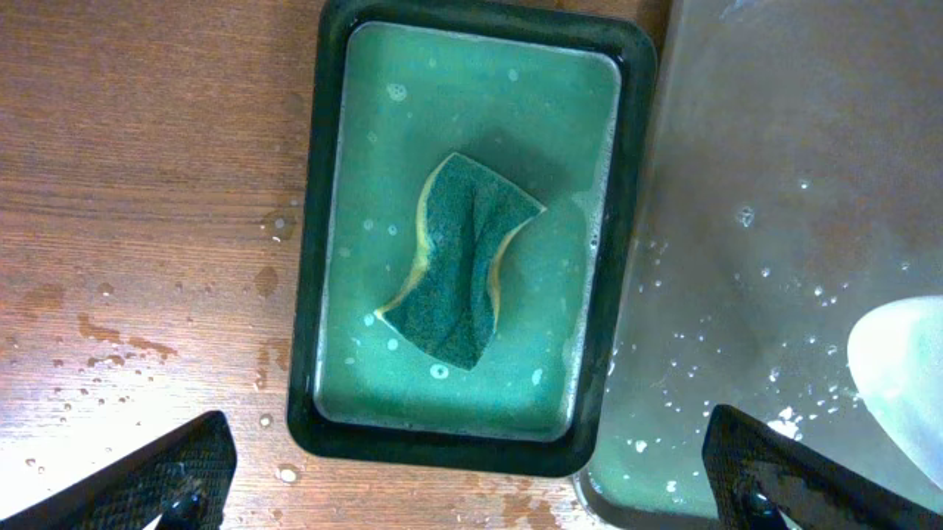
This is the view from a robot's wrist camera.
The end effector reaches the dark tray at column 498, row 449 with its fingertips after moving two centimetres to the right, eighteen centimetres down and sixteen centimetres forward.
Projected onto the approach axis, the distance from the fingertips to the sponge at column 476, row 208 comes to twenty centimetres.
